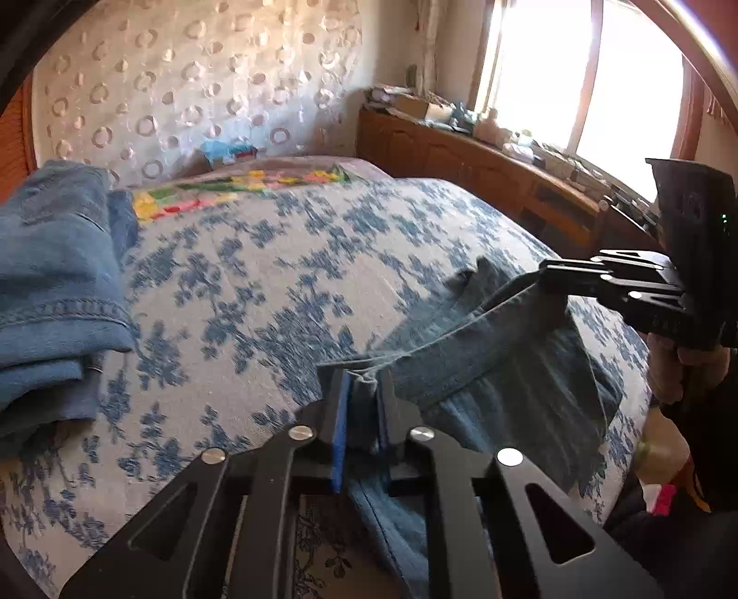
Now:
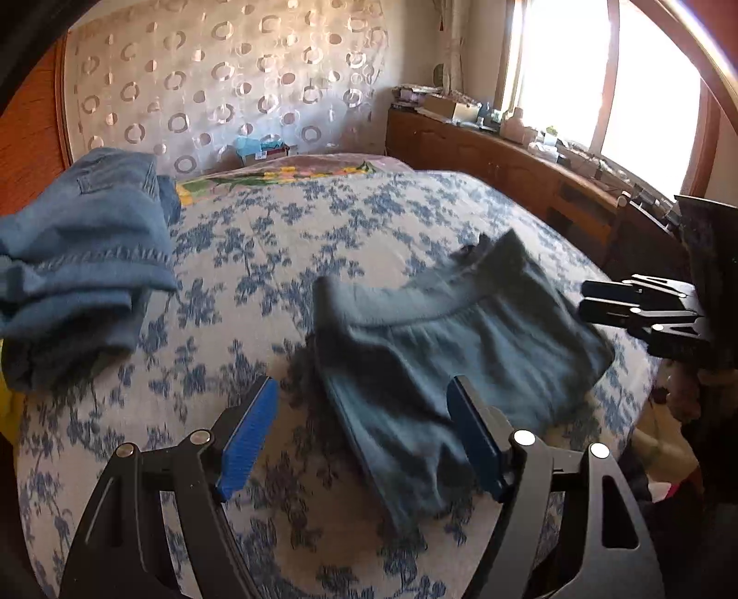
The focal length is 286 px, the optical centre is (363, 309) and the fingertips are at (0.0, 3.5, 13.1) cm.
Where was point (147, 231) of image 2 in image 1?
[90, 277]
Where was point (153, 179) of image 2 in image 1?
[100, 201]
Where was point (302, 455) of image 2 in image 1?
[307, 545]
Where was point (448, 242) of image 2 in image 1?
[440, 264]
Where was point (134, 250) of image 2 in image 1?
[77, 306]
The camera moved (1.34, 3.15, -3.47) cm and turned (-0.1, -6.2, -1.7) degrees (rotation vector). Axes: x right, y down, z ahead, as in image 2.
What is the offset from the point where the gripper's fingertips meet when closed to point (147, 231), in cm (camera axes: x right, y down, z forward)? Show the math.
In image 1: (90, 277)
Lens distortion: too large to triangulate
Depth by eye ~ 14.8 cm
Right of the camera ~ -14.7 cm
Down from the camera ~ -5.3 cm
Offset = (right, down, depth) - fingertips = (-14.7, -5.3, 14.8) - (0.0, 3.5, 13.1) = (-14.7, -8.8, 1.7) cm
If I closed now, would that point be between the fingertips? no
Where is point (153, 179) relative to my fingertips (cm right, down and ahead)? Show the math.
In image 1: (100, 201)
Lens distortion: too large to triangulate
Depth by eye ~ 18.1 cm
Right of the camera ~ -18.5 cm
Down from the camera ~ -11.5 cm
Offset = (right, down, depth) - fingertips = (-18.5, -11.5, 18.1) - (0.0, 3.5, 13.1) = (-18.5, -15.0, 5.0) cm
If I closed now, would that point be between the fingertips? no
